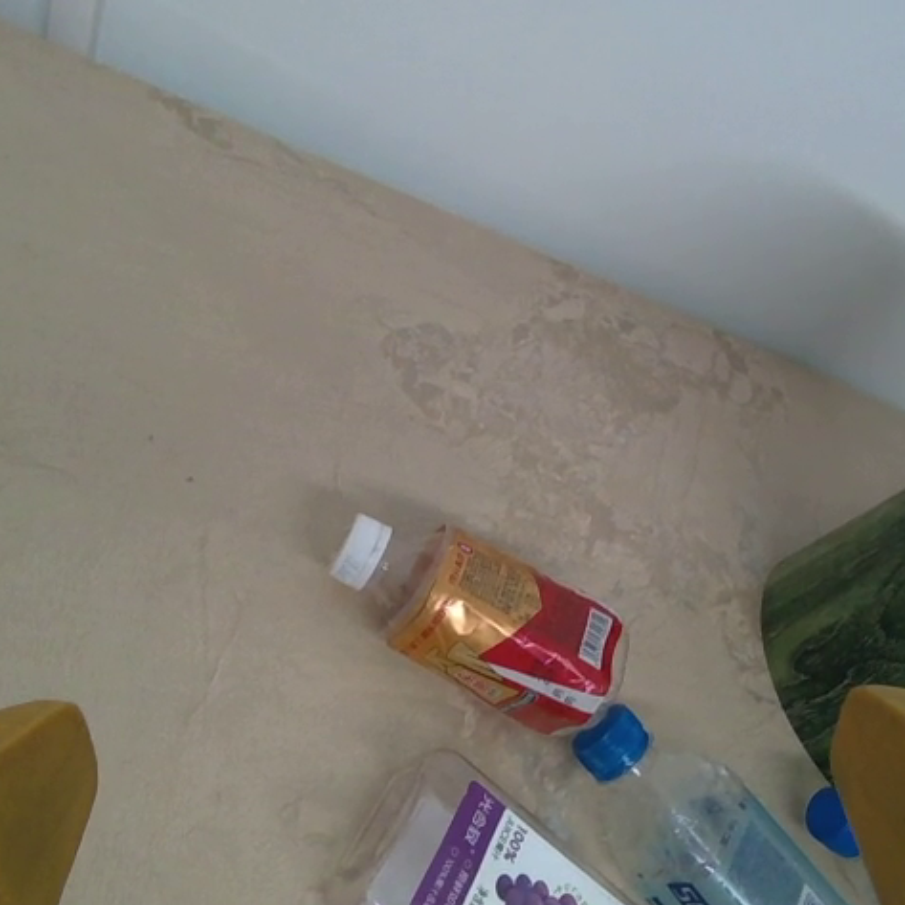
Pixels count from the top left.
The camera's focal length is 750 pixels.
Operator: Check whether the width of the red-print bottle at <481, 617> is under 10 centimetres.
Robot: Yes
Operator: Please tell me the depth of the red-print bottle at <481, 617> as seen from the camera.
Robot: ~30.3 centimetres
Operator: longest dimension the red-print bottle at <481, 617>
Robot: ~12.9 centimetres
